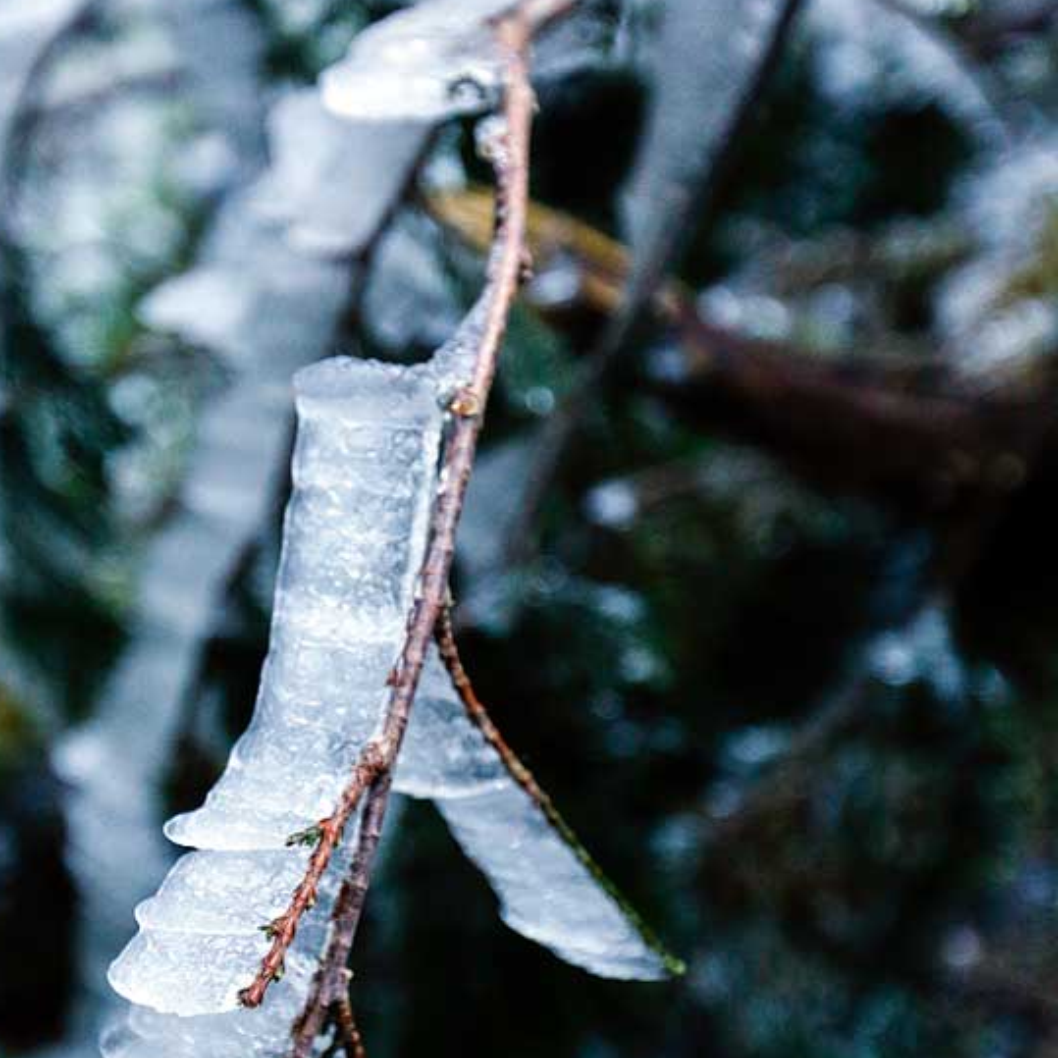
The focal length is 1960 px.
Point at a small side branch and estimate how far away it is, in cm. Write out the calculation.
Position in the image: (311, 876)
Edge pixels: (246, 1005), (375, 746)
Span in pixels = √((375 - 246)² + (1005 - 746)²) = 289 px
Actual span ≈ 3.1 cm
Distance from the camera = focal length · actual span / span in pixels = 1960 · 3.1 / 289 = 21.0 cm
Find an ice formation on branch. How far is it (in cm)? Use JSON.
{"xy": [238, 903], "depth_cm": 21.5}
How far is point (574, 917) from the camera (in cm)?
25.4
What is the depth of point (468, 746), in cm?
24.3
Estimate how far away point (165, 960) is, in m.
0.210
